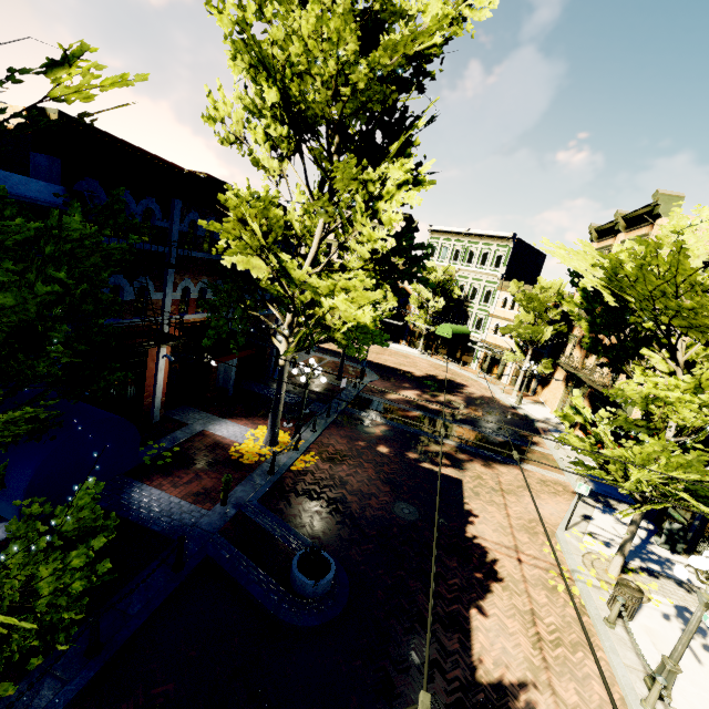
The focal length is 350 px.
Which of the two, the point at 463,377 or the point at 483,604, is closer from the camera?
the point at 483,604

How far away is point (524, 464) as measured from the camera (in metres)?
18.2

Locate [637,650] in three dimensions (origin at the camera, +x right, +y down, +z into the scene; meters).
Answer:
(6.49, 6.79, 8.12)

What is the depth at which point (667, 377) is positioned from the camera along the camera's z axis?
11.3 meters

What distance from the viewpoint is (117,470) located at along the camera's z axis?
21.1 ft

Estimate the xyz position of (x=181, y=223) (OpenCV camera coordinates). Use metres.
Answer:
(-6.25, -4.73, 12.77)

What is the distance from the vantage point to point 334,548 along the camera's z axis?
997 cm

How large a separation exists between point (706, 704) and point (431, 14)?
18.6 metres

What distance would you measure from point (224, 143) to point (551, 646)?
18422mm

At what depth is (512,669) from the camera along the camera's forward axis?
306 inches

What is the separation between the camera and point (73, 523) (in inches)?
191

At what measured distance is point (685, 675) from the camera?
8.43 meters

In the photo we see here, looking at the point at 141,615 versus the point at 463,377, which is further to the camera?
the point at 463,377

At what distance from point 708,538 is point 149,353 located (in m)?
21.0

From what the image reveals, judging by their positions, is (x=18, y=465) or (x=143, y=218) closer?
(x=18, y=465)

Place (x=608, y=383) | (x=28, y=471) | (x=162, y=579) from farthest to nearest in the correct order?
(x=608, y=383) > (x=162, y=579) > (x=28, y=471)

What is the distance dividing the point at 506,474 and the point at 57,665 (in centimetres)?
1623

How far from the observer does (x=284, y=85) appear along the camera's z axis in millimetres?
8898

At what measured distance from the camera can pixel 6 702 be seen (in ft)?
17.7

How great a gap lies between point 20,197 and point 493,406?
27.6m

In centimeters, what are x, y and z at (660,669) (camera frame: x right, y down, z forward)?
(672, 691, 778)

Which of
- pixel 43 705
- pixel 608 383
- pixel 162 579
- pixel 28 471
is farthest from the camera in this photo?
pixel 608 383

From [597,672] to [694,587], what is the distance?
650 cm
